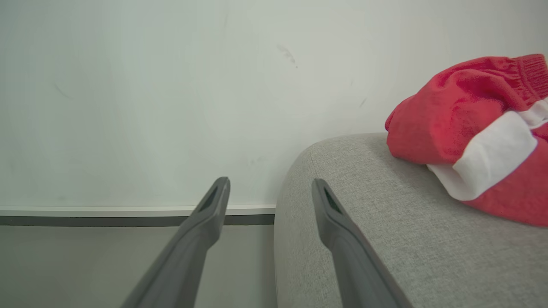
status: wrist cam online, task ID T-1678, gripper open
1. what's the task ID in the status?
T-1678
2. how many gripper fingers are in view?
Two fingers.
3. Checking: how far is the dark skirting near [128, 222] from my camera right now in centimetres?
55.7 centimeters.
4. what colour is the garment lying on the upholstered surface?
It's red with a white band.
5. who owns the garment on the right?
Can't tell who owns it from the photo.
